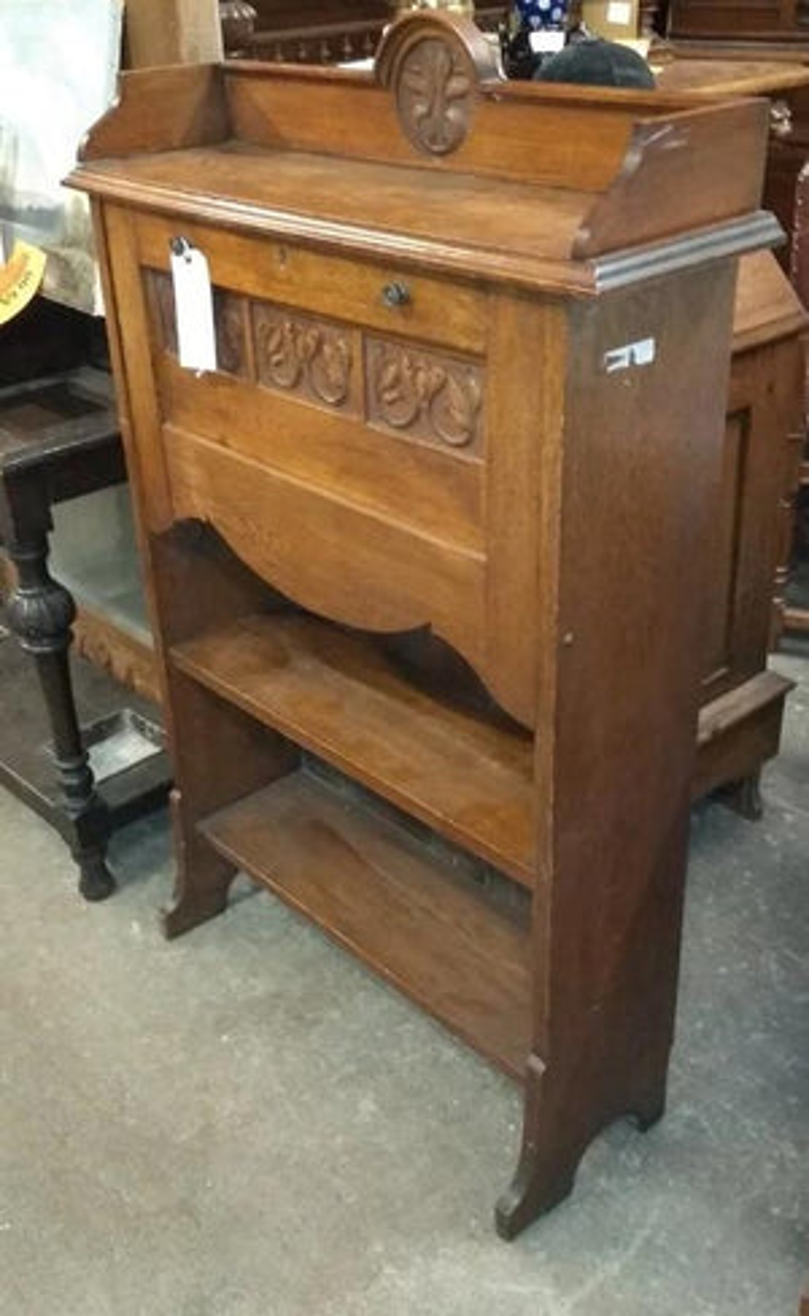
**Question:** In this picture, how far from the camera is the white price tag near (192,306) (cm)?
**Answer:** Looks like 253.2 centimeters.

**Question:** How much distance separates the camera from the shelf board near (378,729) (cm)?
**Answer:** Maybe 276.2 centimeters.

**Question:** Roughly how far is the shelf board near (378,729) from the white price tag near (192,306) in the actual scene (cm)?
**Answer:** I get 61.2 centimeters.

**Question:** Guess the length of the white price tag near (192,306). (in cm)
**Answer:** 16.1 centimeters.

